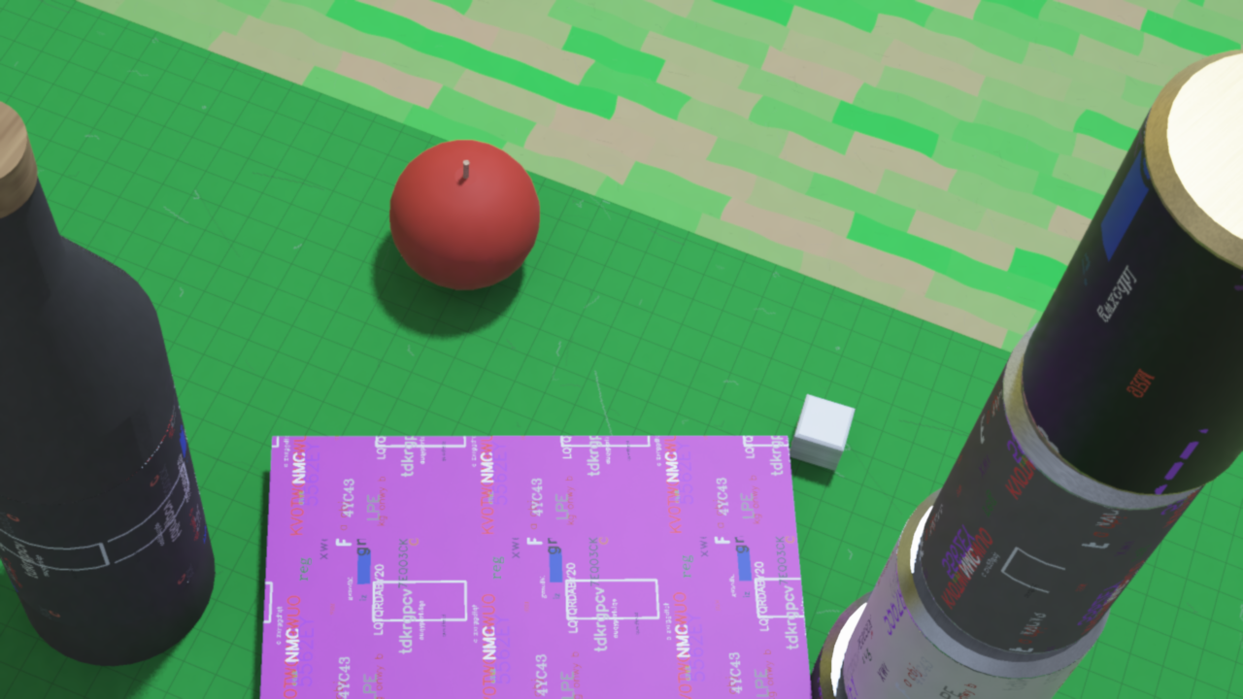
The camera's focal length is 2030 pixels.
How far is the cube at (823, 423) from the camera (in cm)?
85.6
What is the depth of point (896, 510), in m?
0.85
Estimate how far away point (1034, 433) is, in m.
0.57
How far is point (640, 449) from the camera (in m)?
0.83
